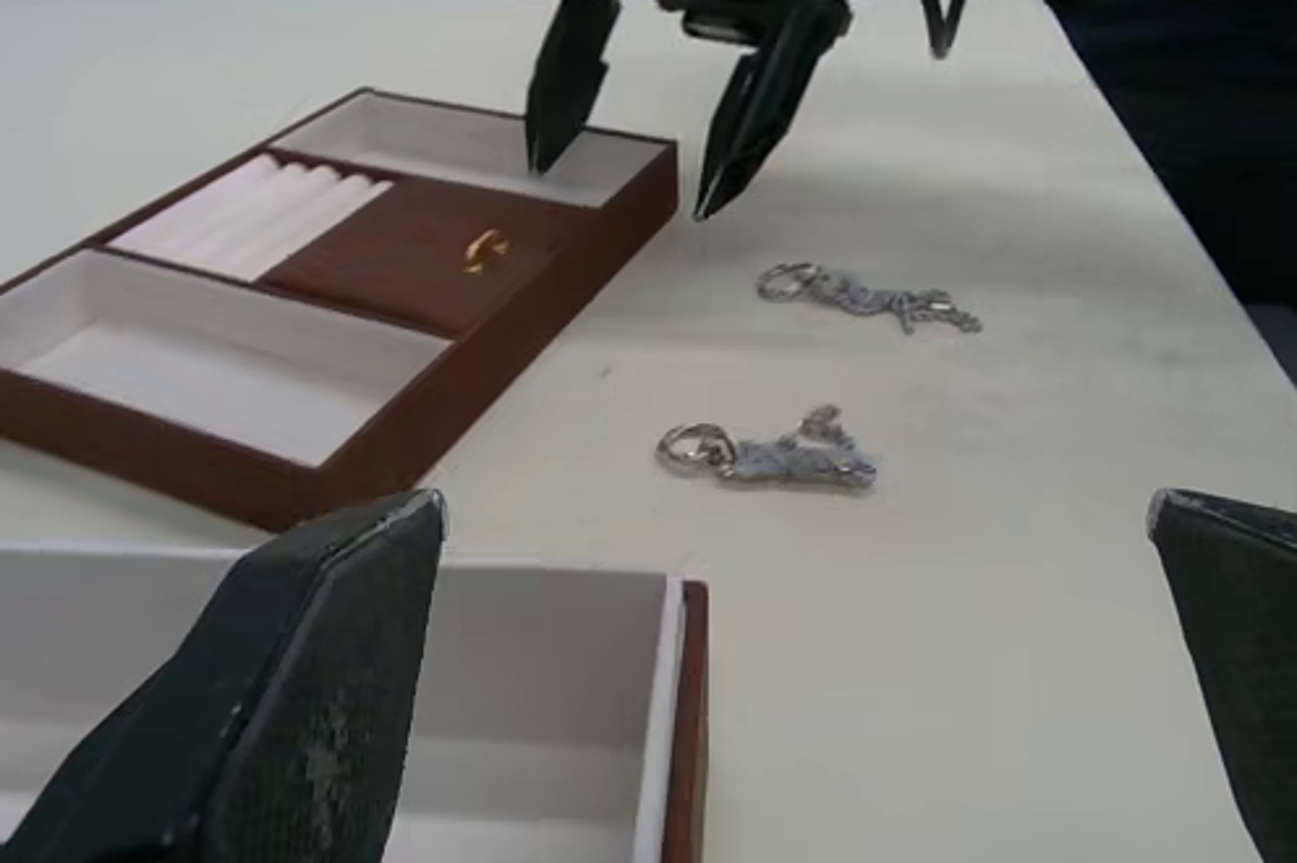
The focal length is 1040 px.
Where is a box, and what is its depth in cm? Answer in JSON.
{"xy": [286, 333], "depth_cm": 31.9}
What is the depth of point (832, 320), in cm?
34.9
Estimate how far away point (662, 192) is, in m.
0.396
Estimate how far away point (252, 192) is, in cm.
37.7
